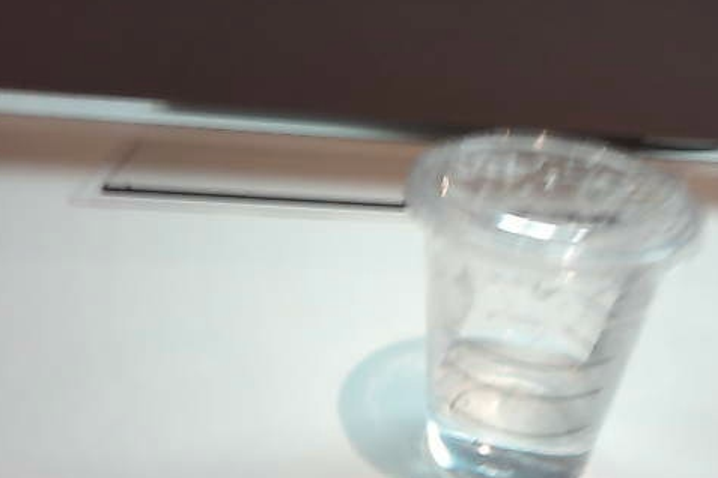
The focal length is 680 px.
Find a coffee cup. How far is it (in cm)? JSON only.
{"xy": [547, 316], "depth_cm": 20.8}
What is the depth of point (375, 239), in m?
0.447
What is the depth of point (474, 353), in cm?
22.6
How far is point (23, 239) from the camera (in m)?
0.401
